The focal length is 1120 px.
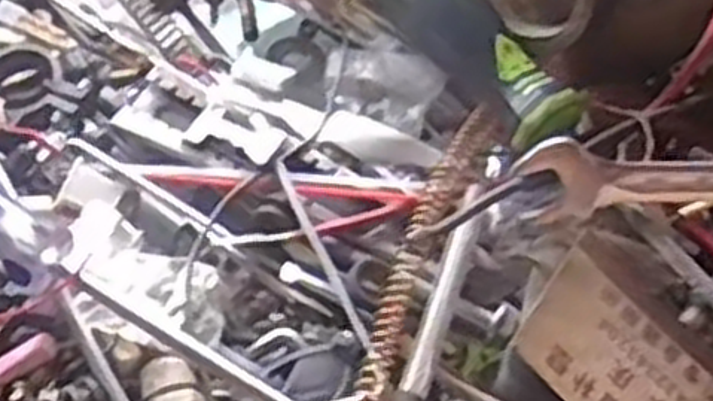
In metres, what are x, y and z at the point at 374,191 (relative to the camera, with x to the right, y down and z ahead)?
(0.006, -0.003, 0.406)

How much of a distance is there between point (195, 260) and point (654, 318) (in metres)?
0.155

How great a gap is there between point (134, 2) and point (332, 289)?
15.9 cm

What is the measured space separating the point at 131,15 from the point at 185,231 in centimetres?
10.8

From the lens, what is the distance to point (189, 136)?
0.412 m

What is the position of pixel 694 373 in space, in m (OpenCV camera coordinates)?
(0.110, 0.057, 0.375)

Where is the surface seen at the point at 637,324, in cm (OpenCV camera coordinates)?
(9.1, 4.0, 37.0)

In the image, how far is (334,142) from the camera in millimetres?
418

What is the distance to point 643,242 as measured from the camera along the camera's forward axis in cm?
38.6

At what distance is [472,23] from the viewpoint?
418 mm

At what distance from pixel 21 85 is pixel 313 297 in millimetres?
144

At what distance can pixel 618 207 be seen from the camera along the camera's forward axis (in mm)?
385

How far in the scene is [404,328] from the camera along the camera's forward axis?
378 mm

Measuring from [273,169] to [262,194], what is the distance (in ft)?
0.034

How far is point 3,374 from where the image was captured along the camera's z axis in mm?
356

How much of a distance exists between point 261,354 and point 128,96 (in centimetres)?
11.9

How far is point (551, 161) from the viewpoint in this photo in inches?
14.97

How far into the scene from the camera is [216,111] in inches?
16.42
